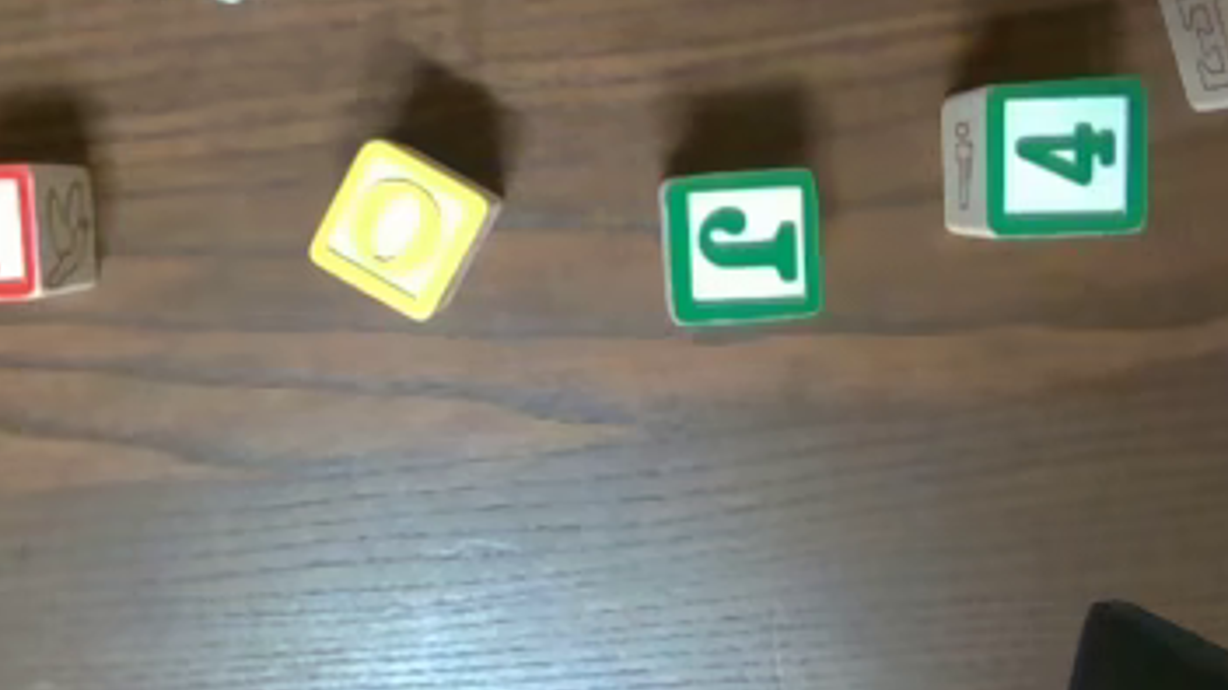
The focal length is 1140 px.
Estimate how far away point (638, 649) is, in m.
0.27
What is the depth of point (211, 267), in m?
0.28
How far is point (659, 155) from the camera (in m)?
0.26
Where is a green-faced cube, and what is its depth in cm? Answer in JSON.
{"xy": [1047, 152], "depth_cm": 21.9}
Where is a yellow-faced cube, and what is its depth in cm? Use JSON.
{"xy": [411, 215], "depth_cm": 23.8}
